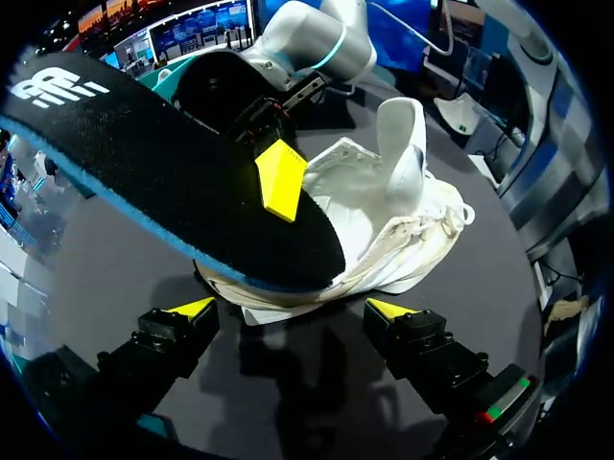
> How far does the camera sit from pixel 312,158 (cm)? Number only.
29.3
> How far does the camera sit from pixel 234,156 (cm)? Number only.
9.2
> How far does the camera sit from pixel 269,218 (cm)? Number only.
9.5
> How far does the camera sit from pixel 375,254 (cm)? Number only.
12.1
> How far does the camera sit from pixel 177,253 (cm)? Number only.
21.3
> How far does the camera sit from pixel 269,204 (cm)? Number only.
9.4
